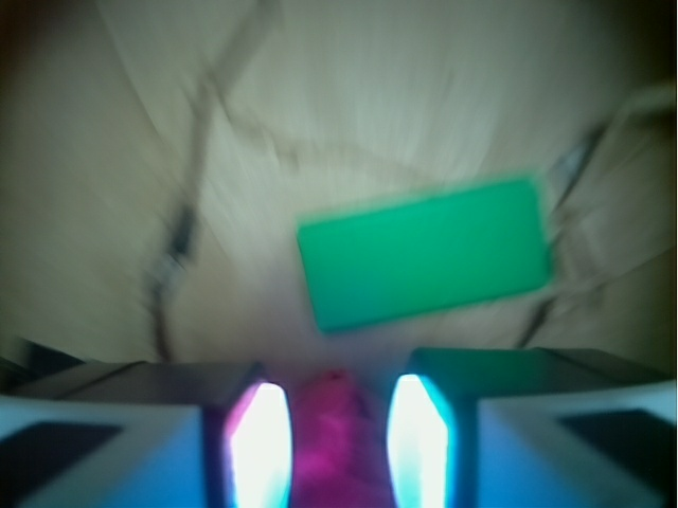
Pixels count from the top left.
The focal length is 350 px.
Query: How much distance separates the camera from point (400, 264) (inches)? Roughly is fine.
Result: Approx. 4 in
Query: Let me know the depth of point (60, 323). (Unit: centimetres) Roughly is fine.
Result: Approx. 10 cm
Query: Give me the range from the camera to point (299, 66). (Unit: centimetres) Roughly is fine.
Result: Approx. 10 cm
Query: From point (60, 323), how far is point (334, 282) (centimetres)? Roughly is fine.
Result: Approx. 9 cm
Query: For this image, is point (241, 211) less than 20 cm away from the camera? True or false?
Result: True
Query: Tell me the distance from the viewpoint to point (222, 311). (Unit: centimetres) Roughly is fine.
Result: Approx. 10 cm
